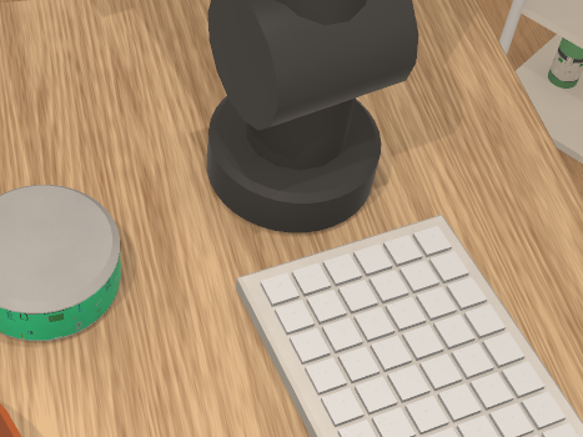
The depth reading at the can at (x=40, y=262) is 562 millimetres.
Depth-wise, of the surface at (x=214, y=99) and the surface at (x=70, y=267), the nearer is the surface at (x=70, y=267).
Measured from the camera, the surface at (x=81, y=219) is 582 millimetres away.
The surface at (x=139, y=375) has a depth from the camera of 567 millimetres.
